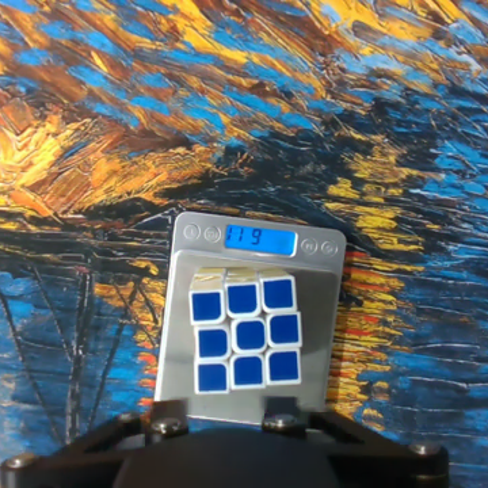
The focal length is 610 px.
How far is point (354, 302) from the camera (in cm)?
38.6
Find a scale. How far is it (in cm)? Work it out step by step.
Pixel: (236, 255)
Edge pixels: (164, 311), (334, 330)
Apparent size = √((334 − 164)² + (330 − 311)²) = 171 px
Physical size ≈ 10.4 cm
Depth = focal length × physical size ÷ apparent size = 610 × 10.4 ÷ 171 = 37.1 cm
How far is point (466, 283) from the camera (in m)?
0.387
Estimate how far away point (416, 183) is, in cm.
38.0
